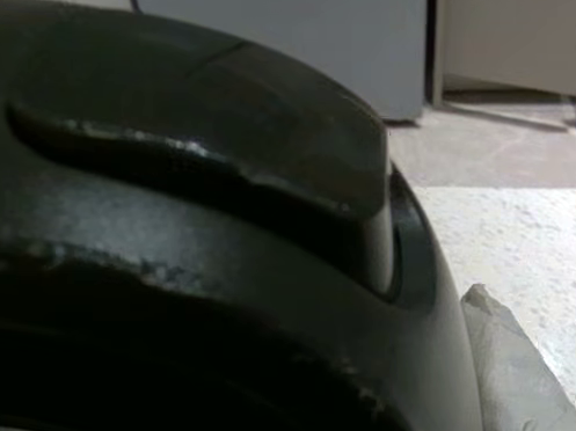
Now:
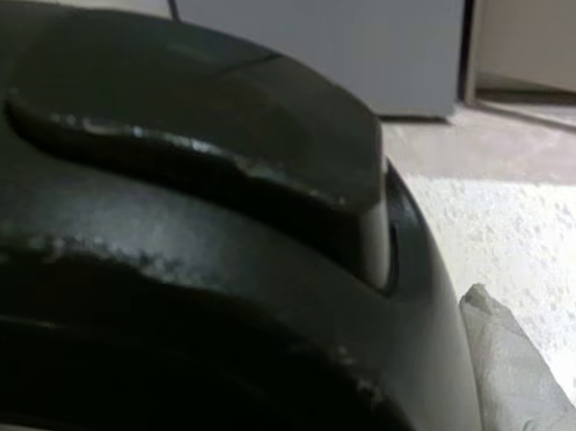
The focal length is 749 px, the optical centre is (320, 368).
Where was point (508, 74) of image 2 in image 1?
[473, 75]
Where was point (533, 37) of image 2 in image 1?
[496, 38]
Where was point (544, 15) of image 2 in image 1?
[505, 16]
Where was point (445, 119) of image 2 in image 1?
[414, 122]
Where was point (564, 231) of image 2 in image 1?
[525, 231]
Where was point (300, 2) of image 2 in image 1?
[266, 14]
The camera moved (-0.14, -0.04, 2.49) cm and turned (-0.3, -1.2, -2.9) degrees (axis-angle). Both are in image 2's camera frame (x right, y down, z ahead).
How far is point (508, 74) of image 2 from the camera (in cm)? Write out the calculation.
Same point in image 1: (473, 75)
Lens distortion: small
Corrected for the turn = (473, 75) rotated by (0.3, 1.2, 2.9) degrees = (505, 78)
Disparity in y = 78 − 74 = 4 px, too small to triangulate
Estimated depth ≈ 165.1 cm
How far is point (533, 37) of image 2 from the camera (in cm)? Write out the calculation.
Same point in image 1: (496, 38)
Lens distortion: small
Corrected for the turn = (496, 38) rotated by (0.3, 1.2, 2.9) degrees = (530, 41)
Disparity in y = 41 − 37 = 4 px, too small to triangulate
Estimated depth ≈ 155.8 cm
